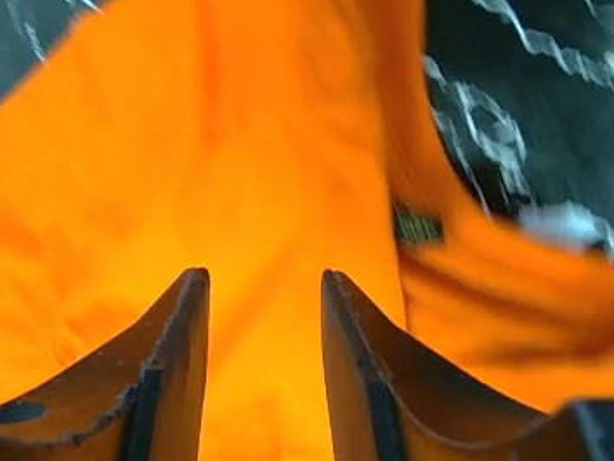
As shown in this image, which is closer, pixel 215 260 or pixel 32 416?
pixel 32 416

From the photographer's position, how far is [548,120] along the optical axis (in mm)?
196

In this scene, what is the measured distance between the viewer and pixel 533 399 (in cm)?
22.6

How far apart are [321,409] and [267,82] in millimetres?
131

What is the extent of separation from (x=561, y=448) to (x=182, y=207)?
0.693 feet

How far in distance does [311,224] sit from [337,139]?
0.031m

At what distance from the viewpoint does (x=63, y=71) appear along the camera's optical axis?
0.239m

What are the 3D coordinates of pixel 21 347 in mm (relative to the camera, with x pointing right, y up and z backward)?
(-133, -54, -311)

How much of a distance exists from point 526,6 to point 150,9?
113 mm

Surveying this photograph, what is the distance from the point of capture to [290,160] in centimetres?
21.5

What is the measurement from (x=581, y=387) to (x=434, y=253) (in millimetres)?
61

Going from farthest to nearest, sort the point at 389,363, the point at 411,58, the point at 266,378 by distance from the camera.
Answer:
the point at 266,378, the point at 411,58, the point at 389,363

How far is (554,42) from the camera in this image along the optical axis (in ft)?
0.613

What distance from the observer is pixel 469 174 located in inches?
8.29

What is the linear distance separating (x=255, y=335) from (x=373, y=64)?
0.367 feet

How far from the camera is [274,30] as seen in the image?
0.637ft

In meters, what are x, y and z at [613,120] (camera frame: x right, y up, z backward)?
(0.085, 0.031, -0.191)

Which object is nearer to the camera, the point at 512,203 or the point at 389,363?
the point at 389,363

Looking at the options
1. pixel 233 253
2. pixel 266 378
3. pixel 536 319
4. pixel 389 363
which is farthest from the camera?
pixel 266 378

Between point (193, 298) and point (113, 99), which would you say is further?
point (113, 99)

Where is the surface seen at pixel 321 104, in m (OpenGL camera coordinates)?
(0.004, 0.038, -0.202)

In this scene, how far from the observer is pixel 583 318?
8.21 inches

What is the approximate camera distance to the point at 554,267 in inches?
8.17
